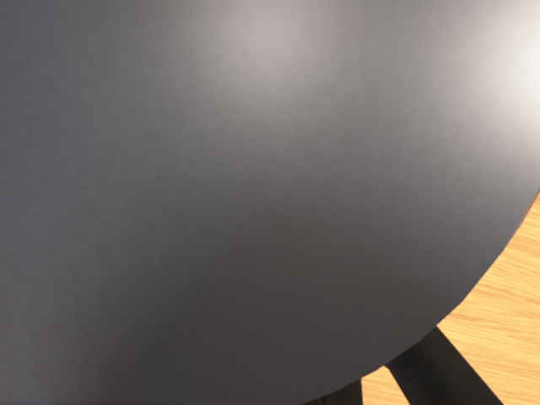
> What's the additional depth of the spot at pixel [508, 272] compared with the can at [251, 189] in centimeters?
approximately 15 centimeters
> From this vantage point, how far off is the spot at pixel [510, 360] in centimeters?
approximately 22 centimeters
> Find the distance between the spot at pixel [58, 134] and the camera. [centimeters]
approximately 2 centimeters
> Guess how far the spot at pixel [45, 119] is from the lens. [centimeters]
approximately 2 centimeters
